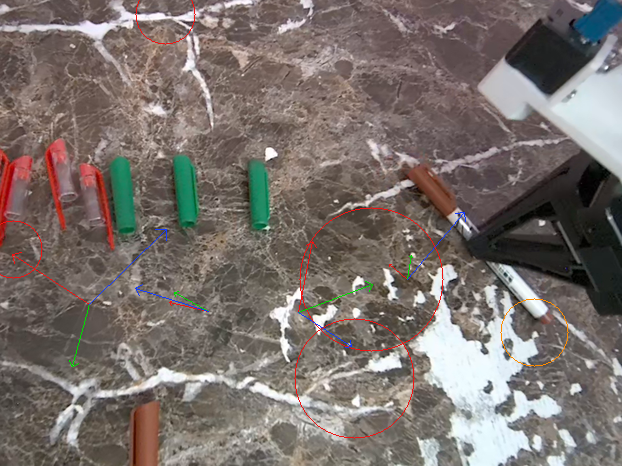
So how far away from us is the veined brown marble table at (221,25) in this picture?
32.5 cm.

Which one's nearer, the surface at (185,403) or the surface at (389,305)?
The surface at (185,403).

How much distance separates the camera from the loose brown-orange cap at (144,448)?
20.9 cm.

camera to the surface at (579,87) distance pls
25.4 cm.

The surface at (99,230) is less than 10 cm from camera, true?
No.

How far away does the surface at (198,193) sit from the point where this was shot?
27.5 cm.

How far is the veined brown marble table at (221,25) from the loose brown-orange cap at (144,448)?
27.4 cm.

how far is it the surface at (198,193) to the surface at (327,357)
12.6 cm.

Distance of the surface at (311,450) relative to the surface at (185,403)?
7.9 cm.

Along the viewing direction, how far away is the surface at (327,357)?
28.0 cm.

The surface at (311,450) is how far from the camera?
25.7 cm.

